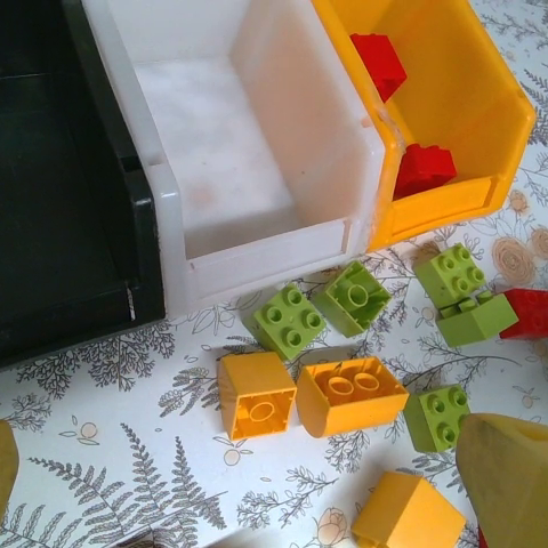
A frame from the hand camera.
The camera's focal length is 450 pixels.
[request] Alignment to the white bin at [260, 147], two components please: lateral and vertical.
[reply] Translate 0.019 m to the right and 0.019 m up.
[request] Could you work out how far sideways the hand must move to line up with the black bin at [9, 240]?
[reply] That's 0.115 m to the left.
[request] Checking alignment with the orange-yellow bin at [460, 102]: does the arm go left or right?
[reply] I'm going with right.
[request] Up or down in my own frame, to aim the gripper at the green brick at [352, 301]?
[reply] In the gripper's own frame, pointing straight at the green brick at [352, 301] requires the gripper to move down.
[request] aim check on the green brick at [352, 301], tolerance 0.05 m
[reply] no
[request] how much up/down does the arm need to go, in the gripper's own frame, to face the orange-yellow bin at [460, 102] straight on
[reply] The orange-yellow bin at [460, 102] is 0.047 m up.
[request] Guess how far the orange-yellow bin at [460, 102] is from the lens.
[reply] Approximately 0.296 m.
